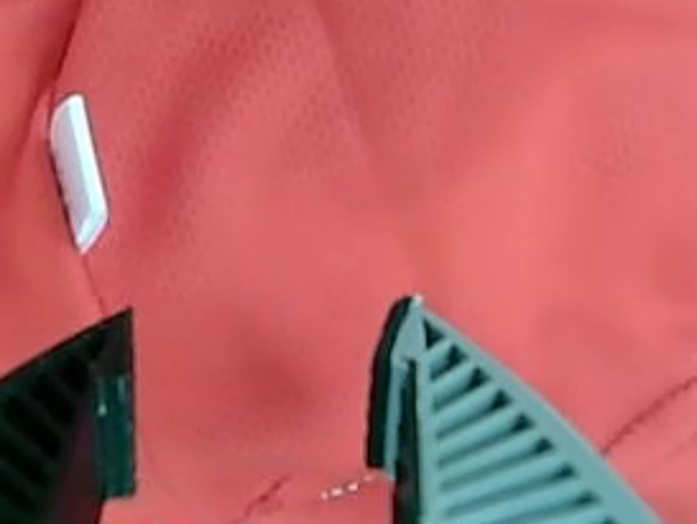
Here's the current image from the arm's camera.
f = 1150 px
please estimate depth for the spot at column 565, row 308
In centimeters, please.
Close to 15.6cm.
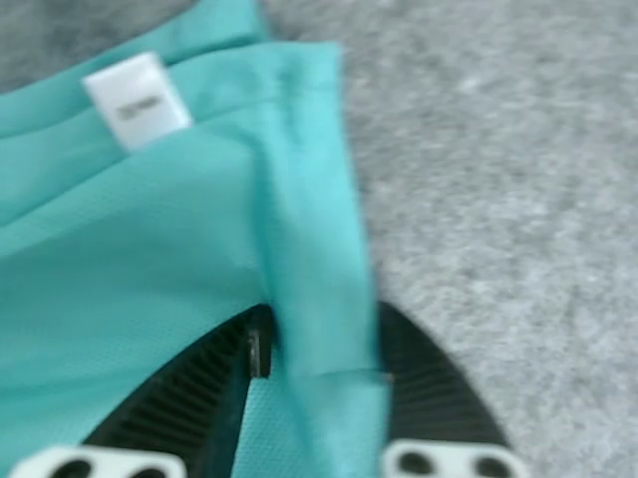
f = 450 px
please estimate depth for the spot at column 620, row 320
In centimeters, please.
Close to 13.4cm.
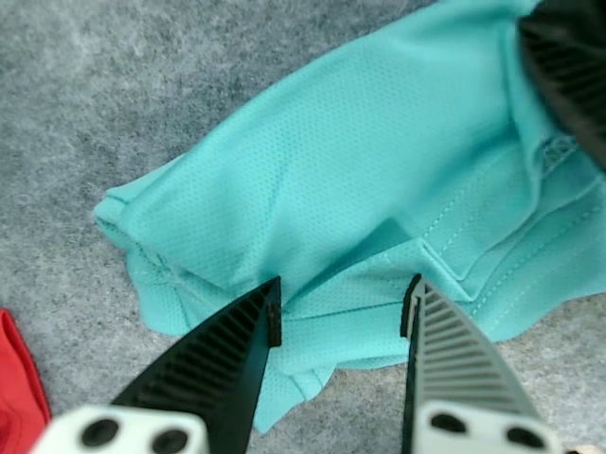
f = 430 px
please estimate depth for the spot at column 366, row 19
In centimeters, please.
Close to 12.4cm.
